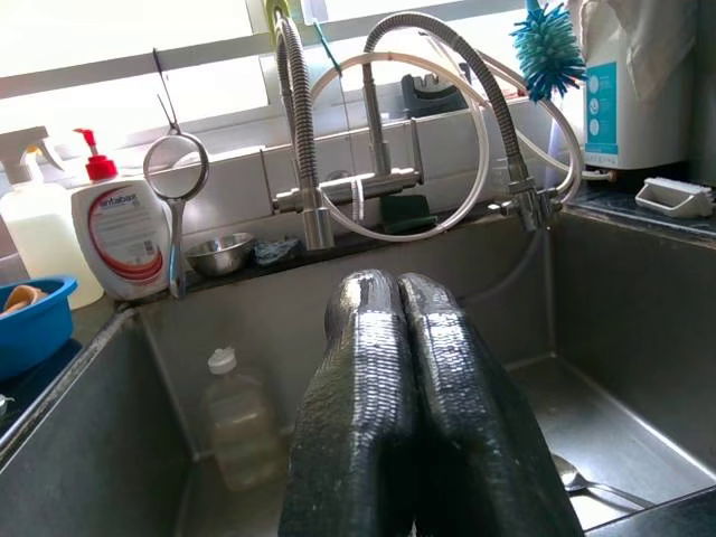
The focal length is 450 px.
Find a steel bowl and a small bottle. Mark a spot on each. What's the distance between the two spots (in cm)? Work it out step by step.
Steel bowl: pixel (219, 256), depth: about 51.6 cm
Small bottle: pixel (250, 450), depth: about 51.1 cm
Difference across the image: about 22.7 cm
Depth difference = 51.6 - 51.1 = 0.5 cm
Total distance = sqrt(difference across the image^2 + depth difference^2) = sqrt(22.7^2 + 0.5^2) = 22.7 cm
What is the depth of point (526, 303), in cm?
61.8
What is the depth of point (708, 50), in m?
0.44
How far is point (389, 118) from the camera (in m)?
0.64
